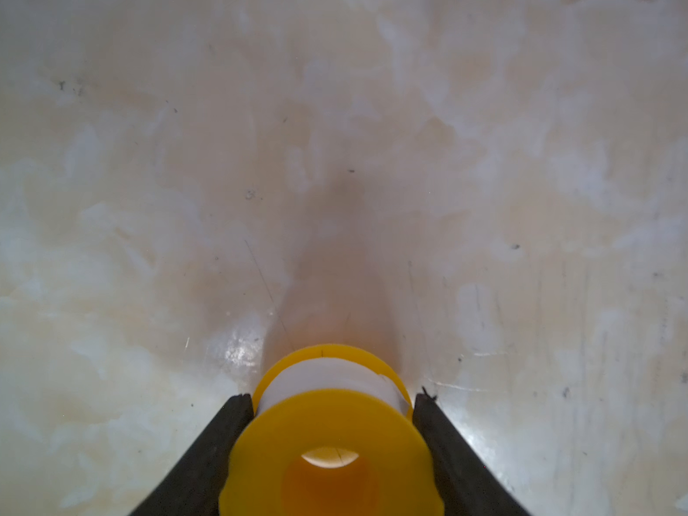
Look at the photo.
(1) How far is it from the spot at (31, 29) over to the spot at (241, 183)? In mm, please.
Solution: 82
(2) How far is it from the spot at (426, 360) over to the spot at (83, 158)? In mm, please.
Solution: 136
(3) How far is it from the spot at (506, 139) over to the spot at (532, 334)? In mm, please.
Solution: 62
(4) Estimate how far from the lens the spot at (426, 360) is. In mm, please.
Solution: 107
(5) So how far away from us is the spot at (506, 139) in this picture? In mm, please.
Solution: 96
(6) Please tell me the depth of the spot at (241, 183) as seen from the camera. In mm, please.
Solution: 96
